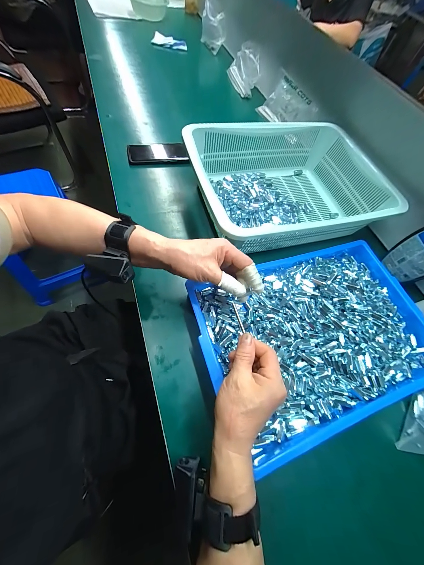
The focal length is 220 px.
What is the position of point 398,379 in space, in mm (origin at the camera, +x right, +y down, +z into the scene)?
(328, 170, 381)

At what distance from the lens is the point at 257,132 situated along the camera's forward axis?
522 millimetres

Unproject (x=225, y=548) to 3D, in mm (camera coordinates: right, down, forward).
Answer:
(13, 254, 207)

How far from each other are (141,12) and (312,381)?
5.290 ft

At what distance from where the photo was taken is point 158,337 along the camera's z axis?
37.2 cm

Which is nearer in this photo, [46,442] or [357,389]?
[46,442]

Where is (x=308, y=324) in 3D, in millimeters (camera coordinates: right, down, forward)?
(173, 74, 387)

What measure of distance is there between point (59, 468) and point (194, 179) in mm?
596

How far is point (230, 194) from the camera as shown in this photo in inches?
20.10

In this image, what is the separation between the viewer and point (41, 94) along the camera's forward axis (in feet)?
3.479

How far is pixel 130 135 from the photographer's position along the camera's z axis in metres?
0.607

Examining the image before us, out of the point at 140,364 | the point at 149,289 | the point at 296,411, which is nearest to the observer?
the point at 296,411

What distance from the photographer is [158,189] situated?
53.1 cm

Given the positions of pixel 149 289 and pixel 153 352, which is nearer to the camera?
pixel 153 352

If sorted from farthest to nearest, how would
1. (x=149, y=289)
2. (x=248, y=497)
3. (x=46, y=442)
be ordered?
(x=149, y=289) → (x=46, y=442) → (x=248, y=497)

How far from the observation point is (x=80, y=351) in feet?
1.389

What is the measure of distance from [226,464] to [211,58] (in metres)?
1.463

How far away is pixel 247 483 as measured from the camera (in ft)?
0.730

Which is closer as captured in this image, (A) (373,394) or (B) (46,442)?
(B) (46,442)

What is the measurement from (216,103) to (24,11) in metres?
1.512

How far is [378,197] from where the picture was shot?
1.655ft

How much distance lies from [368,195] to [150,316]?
582 mm

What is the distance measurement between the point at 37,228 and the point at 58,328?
0.250 meters
